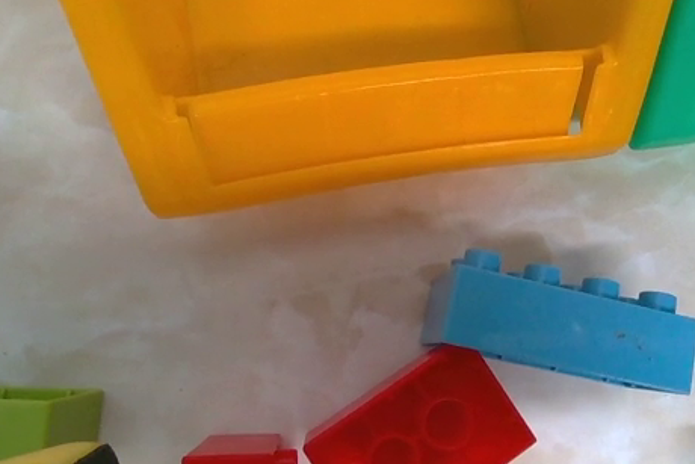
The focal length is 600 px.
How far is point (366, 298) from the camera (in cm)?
16.8
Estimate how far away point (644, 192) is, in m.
0.185
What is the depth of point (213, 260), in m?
0.164
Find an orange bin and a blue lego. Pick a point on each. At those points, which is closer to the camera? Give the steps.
Orange bin: pixel (284, 44), depth: about 17.3 cm
Blue lego: pixel (529, 319), depth: about 14.1 cm
Compare the depths: 14.1 < 17.3
Answer: blue lego
